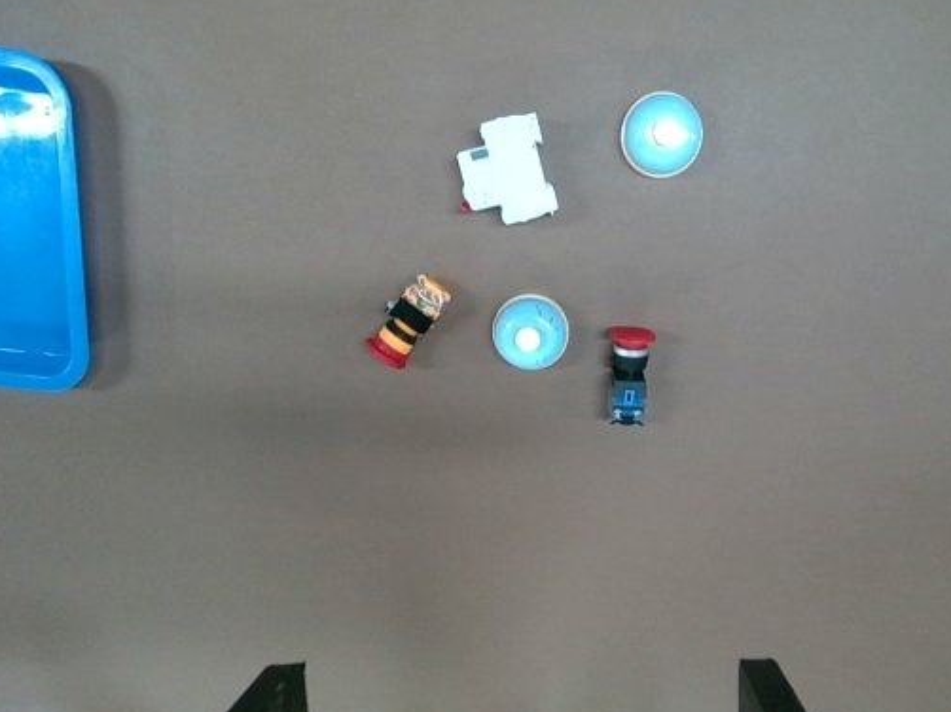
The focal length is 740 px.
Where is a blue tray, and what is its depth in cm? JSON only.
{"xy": [25, 339], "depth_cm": 62.6}
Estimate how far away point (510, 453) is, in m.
0.659
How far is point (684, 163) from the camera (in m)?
0.565
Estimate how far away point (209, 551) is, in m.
0.685
